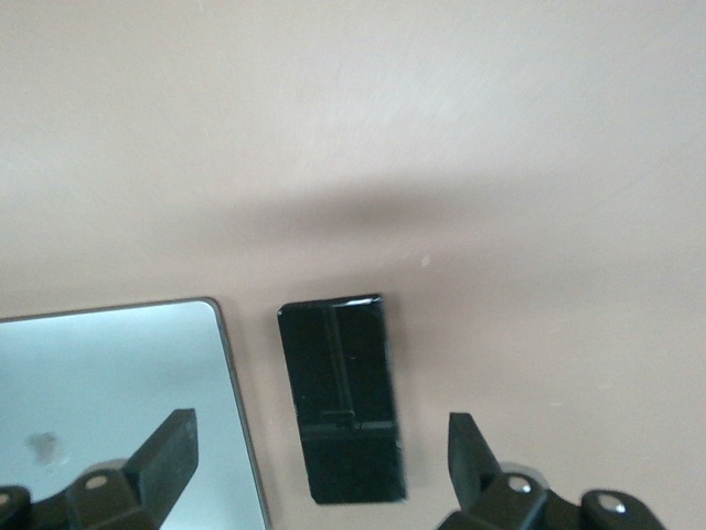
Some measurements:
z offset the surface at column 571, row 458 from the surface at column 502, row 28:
6.3 centimetres
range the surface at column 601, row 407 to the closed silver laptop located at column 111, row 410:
35.5 centimetres
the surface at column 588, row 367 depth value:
28.7 centimetres
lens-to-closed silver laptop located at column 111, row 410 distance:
31.8 centimetres
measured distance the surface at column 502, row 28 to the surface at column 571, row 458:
29.1 centimetres
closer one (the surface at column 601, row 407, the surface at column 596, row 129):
the surface at column 596, row 129
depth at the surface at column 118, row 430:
32.2 centimetres
